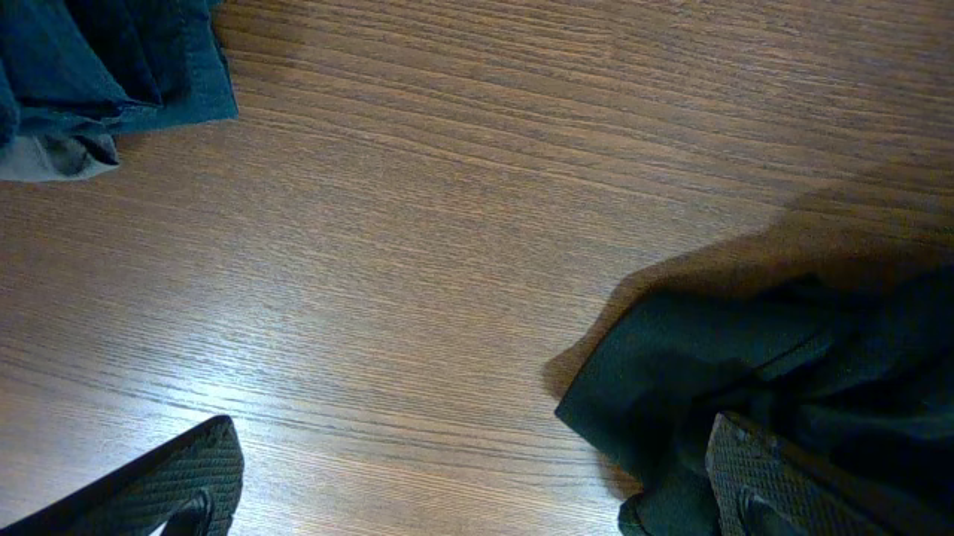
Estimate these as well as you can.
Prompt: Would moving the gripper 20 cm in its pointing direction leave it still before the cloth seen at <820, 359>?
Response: Nope.

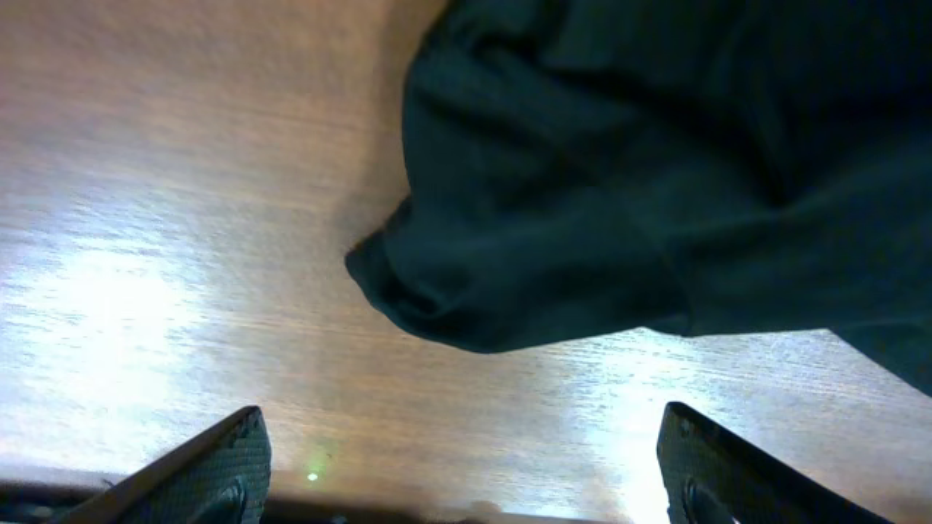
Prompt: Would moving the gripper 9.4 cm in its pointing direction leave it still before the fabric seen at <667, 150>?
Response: Yep.

